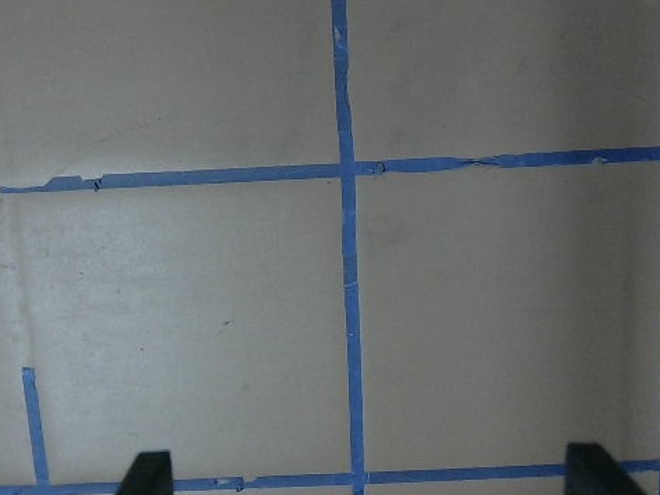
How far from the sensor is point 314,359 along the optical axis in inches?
19.09

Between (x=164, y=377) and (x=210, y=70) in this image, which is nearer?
(x=210, y=70)

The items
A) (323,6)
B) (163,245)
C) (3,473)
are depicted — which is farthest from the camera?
(3,473)

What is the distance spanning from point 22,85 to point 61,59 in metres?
0.034

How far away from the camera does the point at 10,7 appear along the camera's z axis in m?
0.433

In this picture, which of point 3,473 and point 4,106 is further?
point 3,473

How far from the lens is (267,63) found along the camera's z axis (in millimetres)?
441

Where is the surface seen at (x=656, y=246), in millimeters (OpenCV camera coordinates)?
(237, -1, 468)

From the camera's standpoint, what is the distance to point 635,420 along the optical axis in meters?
0.495

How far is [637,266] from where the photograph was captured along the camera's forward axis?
47.1 cm

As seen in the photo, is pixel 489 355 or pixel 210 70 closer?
pixel 210 70

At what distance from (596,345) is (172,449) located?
33.1cm

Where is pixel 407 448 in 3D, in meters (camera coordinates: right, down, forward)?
(0.060, 0.154, 0.499)

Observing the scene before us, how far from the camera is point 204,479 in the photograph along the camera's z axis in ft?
1.655

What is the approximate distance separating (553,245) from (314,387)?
0.205m

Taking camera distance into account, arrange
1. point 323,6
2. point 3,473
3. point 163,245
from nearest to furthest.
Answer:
point 323,6, point 163,245, point 3,473

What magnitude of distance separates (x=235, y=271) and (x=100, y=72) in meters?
0.169

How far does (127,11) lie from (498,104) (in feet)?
0.868

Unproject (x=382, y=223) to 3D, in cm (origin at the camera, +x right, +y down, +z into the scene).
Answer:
(3.8, -1.8, 46.4)

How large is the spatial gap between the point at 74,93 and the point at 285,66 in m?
0.150

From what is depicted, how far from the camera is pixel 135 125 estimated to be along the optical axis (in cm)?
44.9

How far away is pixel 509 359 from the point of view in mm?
485

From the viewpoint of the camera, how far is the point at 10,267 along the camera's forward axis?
47.0 cm
